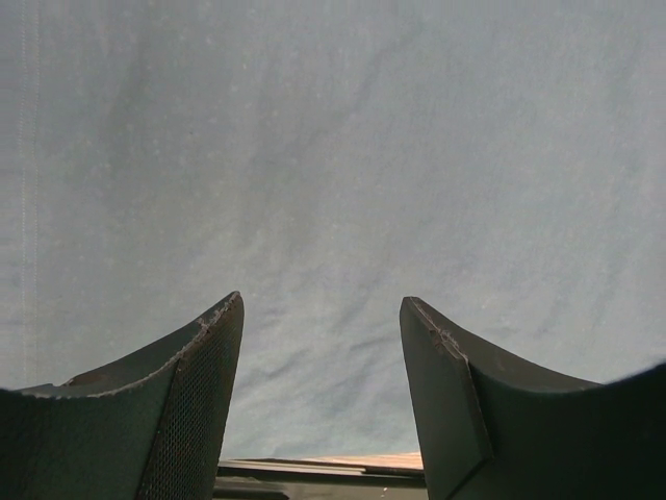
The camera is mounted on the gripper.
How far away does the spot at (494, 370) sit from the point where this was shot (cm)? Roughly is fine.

8 cm, roughly.

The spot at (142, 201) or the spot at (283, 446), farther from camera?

The spot at (283, 446) sits farther back.

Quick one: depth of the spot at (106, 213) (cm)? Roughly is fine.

It's roughly 25 cm from the lens.

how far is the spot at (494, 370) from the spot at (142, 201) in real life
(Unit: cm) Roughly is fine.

Around 24 cm.

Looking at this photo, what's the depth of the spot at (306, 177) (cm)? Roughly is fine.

27 cm from the camera.

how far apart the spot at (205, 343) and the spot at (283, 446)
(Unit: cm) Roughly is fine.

roughly 26 cm

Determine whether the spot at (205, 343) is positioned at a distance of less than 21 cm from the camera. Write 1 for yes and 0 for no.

1

